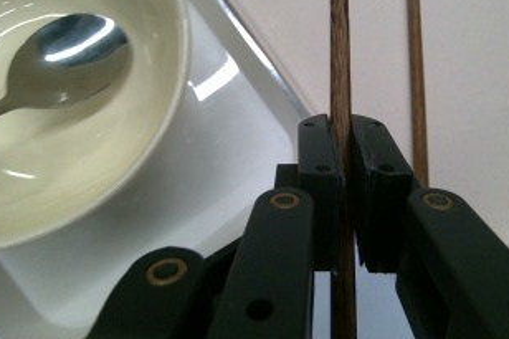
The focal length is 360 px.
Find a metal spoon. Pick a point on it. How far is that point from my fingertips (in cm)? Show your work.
Where the fingertips would meet: pixel (334, 147), depth ≈ 11.2 cm
Metal spoon: pixel (71, 57), depth ≈ 14.8 cm
Ahead = object depth - fingertip depth = 14.8 - 11.2 = 3.6 cm
Right of the fingertips ≈ -10.6 cm
Down from the fingertips ≈ -3.7 cm
Distance = sqrt(ahead^2 + right^2 + down^2) = sqrt(3.6^2 + (-10.6)^2 + (-3.7)^2) = 11.8 cm
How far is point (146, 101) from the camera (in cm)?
15.8
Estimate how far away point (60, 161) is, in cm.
15.2
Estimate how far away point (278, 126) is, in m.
0.182
